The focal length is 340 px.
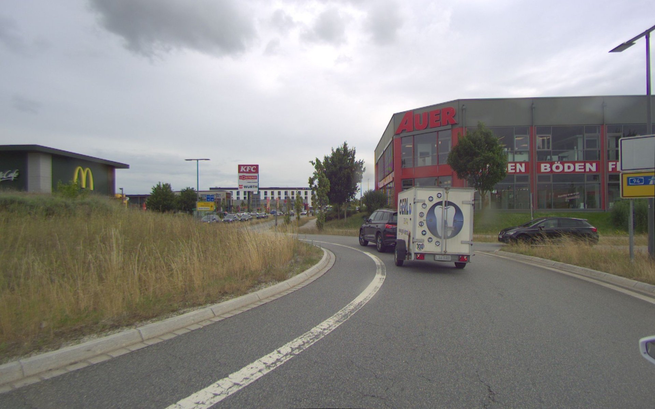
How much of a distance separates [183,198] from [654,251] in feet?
220

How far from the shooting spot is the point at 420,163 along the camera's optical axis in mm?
35743

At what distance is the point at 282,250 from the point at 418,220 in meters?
3.74

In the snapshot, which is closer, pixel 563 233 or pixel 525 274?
pixel 525 274

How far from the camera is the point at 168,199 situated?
56098 millimetres

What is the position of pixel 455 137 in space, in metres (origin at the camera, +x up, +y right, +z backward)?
(5.45, 10.25, -27.34)

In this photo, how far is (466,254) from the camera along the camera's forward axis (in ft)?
25.6

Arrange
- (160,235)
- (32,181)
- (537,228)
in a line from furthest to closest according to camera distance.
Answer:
(32,181), (537,228), (160,235)

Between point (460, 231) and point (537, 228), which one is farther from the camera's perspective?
point (537, 228)

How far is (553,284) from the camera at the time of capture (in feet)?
23.3

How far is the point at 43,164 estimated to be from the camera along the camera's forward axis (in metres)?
40.7

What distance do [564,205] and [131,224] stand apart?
121 feet

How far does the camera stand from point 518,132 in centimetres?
3308

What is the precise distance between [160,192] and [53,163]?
15.9 meters

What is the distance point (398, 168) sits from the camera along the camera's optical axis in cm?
3755

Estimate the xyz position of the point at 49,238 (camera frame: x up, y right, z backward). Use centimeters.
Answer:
(-65, -599, -719)

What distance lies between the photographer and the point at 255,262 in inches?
297

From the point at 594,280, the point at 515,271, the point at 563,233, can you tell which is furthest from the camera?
the point at 563,233

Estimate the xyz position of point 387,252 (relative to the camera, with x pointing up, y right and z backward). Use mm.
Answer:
(-1555, 2071, -12067)

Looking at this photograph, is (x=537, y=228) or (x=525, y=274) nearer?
(x=525, y=274)

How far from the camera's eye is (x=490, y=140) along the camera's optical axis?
26.4m

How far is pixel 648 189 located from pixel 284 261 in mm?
9800

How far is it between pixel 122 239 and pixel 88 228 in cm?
133
